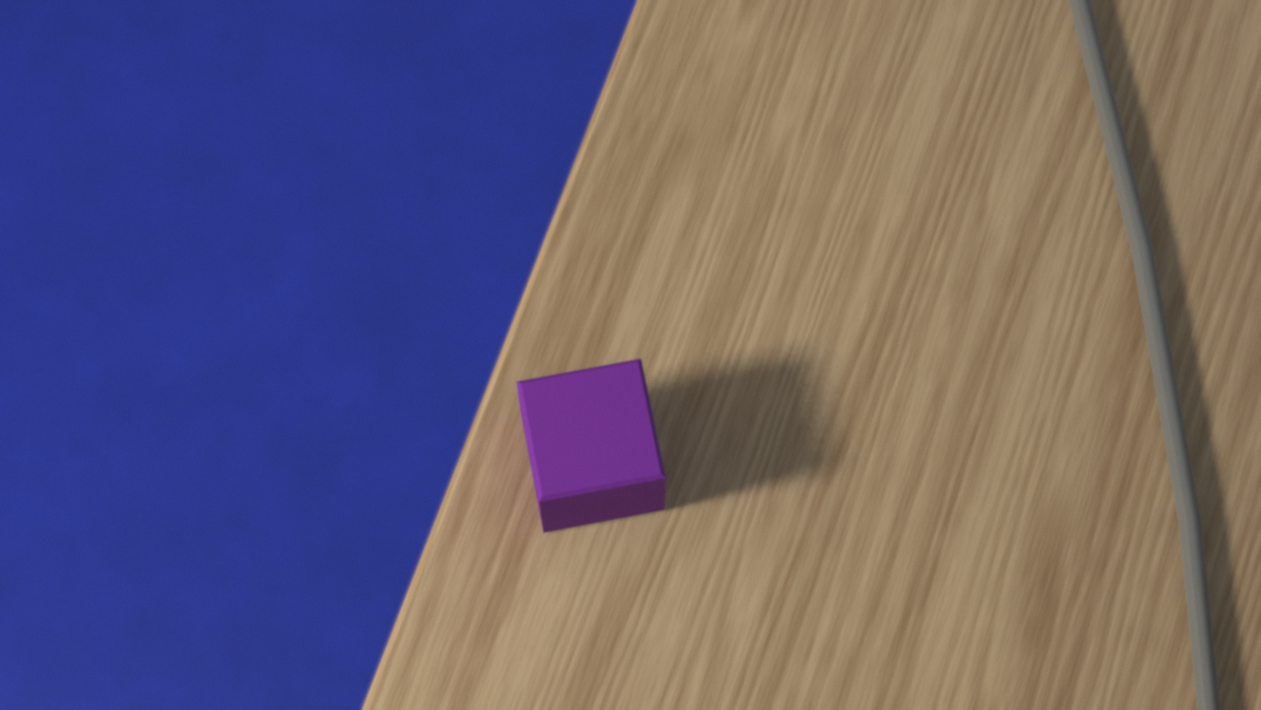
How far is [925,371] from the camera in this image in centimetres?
65.7

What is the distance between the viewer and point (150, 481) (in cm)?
154.8

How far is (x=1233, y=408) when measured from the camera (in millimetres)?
654

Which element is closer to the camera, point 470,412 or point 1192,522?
point 1192,522

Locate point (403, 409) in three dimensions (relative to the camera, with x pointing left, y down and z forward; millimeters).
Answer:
(135, 33, 1562)

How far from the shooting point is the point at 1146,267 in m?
0.66

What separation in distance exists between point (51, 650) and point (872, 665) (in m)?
0.97

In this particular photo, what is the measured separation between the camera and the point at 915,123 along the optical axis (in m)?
0.68

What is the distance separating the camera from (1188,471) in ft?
2.11

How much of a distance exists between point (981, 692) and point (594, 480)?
107 millimetres

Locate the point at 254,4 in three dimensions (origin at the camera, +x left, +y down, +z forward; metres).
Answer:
(0.237, -0.221, 1.649)

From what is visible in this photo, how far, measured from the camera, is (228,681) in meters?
1.51

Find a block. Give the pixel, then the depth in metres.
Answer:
(592, 445), 0.619 metres

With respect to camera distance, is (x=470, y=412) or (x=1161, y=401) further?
(x=470, y=412)

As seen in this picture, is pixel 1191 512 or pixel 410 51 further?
pixel 410 51

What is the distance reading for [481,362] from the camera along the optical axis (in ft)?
5.16

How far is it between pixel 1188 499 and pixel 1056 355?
0.162 ft

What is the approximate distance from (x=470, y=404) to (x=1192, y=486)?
3.118 ft
